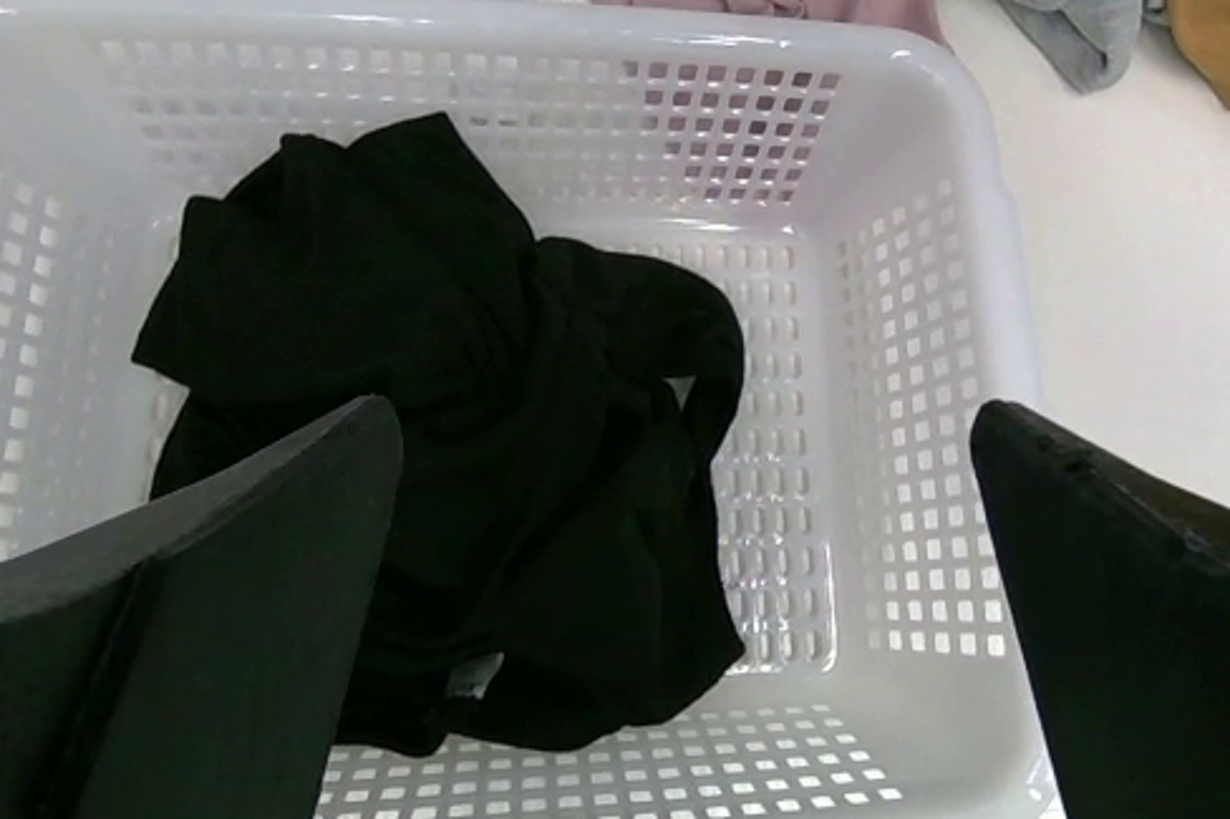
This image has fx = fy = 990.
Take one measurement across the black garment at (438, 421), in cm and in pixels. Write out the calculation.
Actual size ≈ 21.2 cm
Endpoints: (438, 114), (438, 747)
Size in the image = 747 − 114 = 633 px
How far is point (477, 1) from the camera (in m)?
0.322
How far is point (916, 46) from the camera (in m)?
0.345
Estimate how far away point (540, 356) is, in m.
0.309
